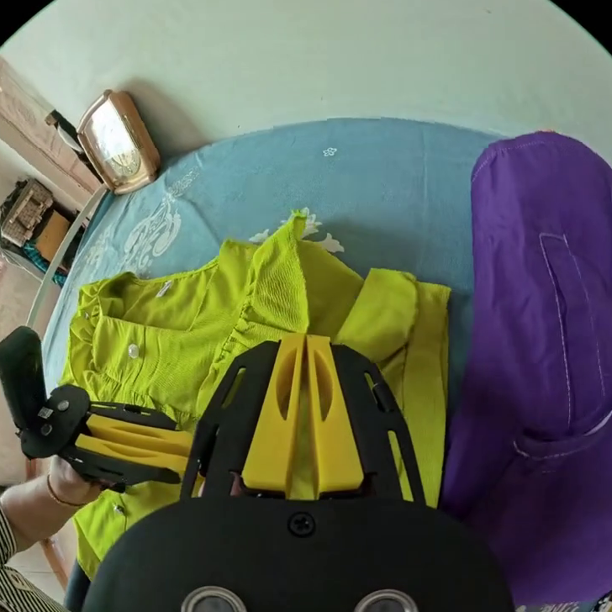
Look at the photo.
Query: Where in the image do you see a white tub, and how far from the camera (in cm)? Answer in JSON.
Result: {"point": null, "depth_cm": null}
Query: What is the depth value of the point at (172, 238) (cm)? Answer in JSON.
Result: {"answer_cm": 45.8}
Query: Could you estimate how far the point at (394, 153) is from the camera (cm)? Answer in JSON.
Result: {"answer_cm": 33.9}
